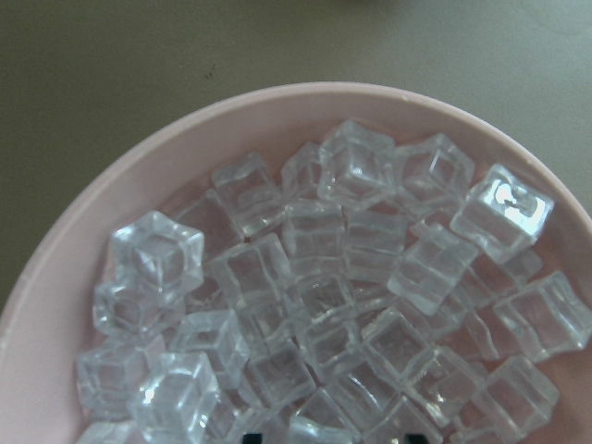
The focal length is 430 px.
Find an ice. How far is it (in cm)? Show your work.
Position in the image: (502, 216)
Edge pixels: (469, 193), (536, 239)
Size in pixels = √((536 − 469)² + (239 − 193)²) = 81 px
True size ≈ 2.7 cm
Distance = focal length × true size / size in pixels = 430 × 2.7 / 81 = 14.3 cm
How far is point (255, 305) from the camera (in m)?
0.168
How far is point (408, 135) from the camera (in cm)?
15.0
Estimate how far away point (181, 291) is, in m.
0.151
